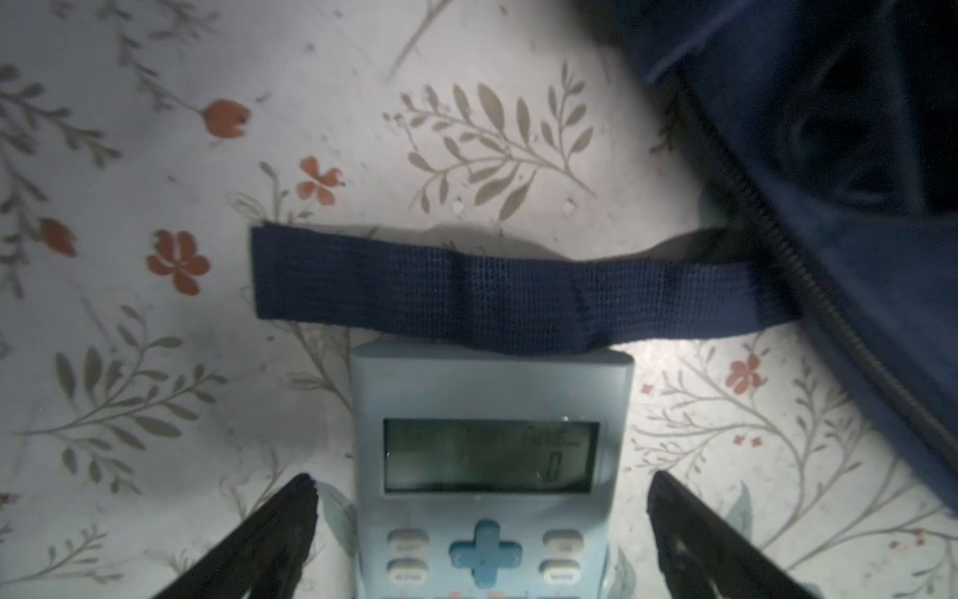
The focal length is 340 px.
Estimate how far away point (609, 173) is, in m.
0.09
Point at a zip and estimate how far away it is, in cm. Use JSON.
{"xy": [806, 283], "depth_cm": 7.0}
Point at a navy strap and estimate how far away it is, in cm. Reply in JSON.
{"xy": [500, 304], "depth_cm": 8.8}
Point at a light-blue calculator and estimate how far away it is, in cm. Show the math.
Location: (490, 435)
Opposite edges: (356, 470), (617, 470)
Size in the image = 617 - 356 = 261 px
Real size ~ 7.6 cm
Distance from the camera = focal length * real size / size in the image = 340 * 7.6 / 261 = 9.9 cm
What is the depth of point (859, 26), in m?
0.04
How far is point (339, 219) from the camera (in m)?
0.09
